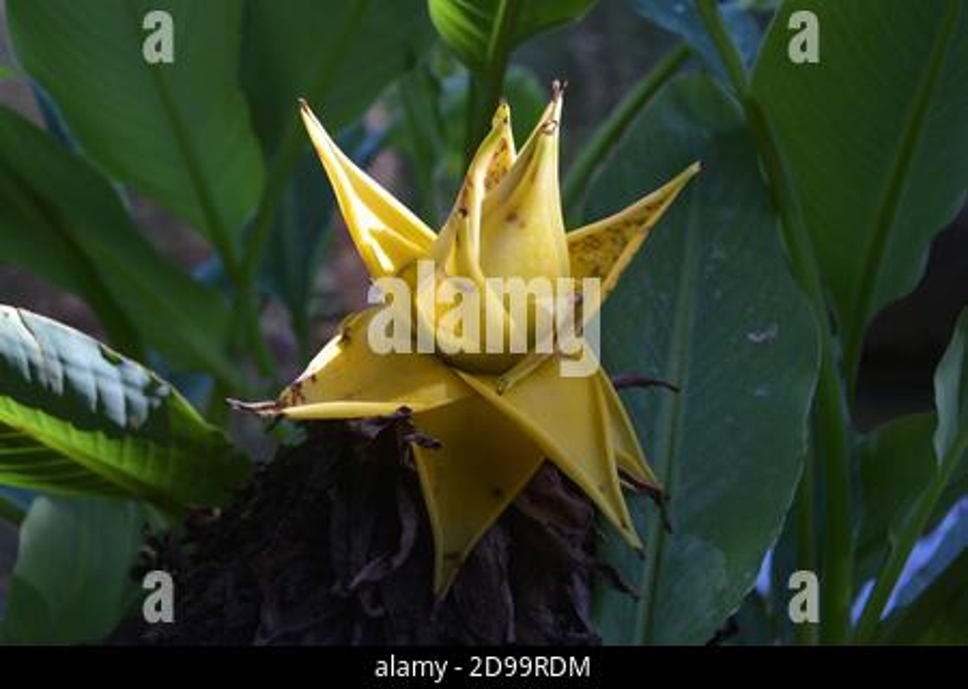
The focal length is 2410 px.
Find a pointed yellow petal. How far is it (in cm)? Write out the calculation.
Position in the image: (465, 261)
Edges: (452, 360), (502, 106)
Apparent span = sqrt((502 - 452)^2 + (360 - 106)^2) = 259 px
Real span ≈ 10.6 cm
Depth = focal length * real span / apparent span = 2410 * 10.6 / 259 = 98.6 cm
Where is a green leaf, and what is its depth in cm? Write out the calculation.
Position in the image: (715, 360)
Edges: (702, 76), (702, 640)
Apparent span = 640 - 76 = 564 px
Real span ≈ 29.4 cm
Depth = focal length * real span / apparent span = 2410 * 29.4 / 564 = 125.6 cm
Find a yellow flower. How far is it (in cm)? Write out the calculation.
Position in the image: (467, 377)
Edges: (450, 580), (497, 110)
Apparent span = sqrt((497 - 450)^2 + (580 - 110)^2) = 472 px
Real span ≈ 19.5 cm
Depth = focal length * real span / apparent span = 2410 * 19.5 / 472 = 99.6 cm
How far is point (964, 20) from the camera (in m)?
1.270
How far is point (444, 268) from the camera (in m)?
0.991
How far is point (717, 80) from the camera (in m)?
1.302
